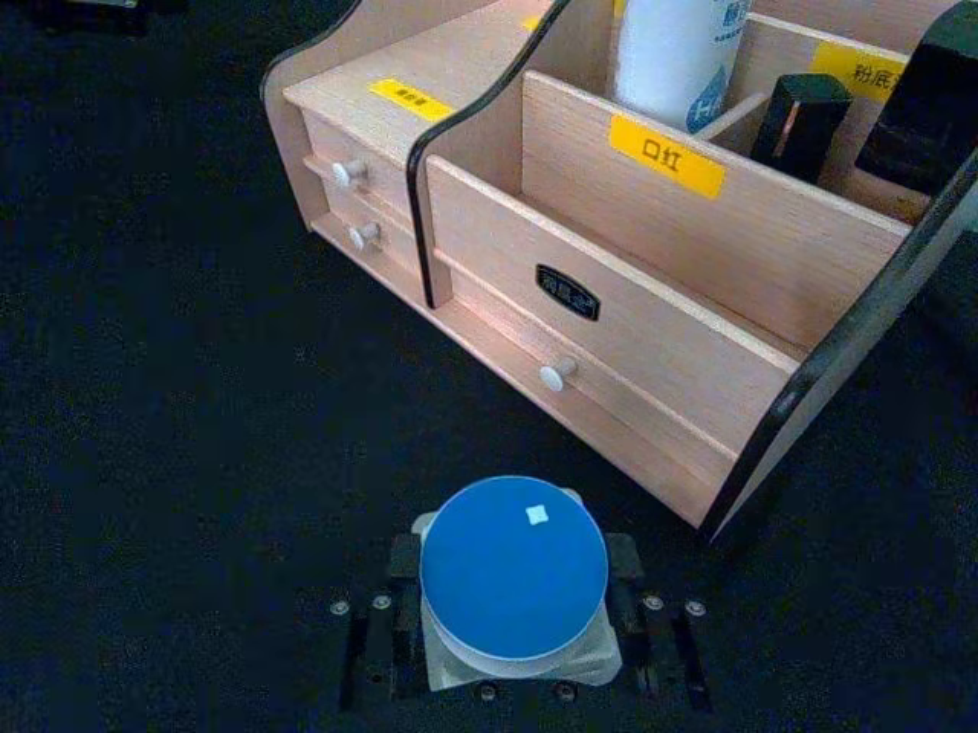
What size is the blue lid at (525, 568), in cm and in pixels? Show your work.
Real size ≈ 4.6 cm
Edge pixels: (420, 568), (607, 568)
Size in the image = 607 − 420 = 187 px
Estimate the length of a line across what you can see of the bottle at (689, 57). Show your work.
Real size ≈ 4.3 cm
Edge pixels: (619, 38), (731, 69)
Size in the image = √((731 − 619)² + (69 − 38)²) = 116 px
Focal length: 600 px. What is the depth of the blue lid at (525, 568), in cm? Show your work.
Depth = focal length × real size ÷ size in the image = 600 × 4.6 ÷ 187 = 14.8 cm
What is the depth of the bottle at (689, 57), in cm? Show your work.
Depth = focal length × real size ÷ size in the image = 600 × 4.3 ÷ 116 = 22.2 cm
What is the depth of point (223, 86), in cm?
48.4
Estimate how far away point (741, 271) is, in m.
0.227
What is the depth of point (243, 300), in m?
0.324
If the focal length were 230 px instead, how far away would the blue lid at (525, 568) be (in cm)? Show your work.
Depth = focal length × real size ÷ size in the image = 230 × 4.6 ÷ 187 = 5.7 cm
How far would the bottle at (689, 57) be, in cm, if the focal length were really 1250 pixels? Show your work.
Depth = focal length × real size ÷ size in the image = 1250 × 4.3 ÷ 116 = 46.3 cm
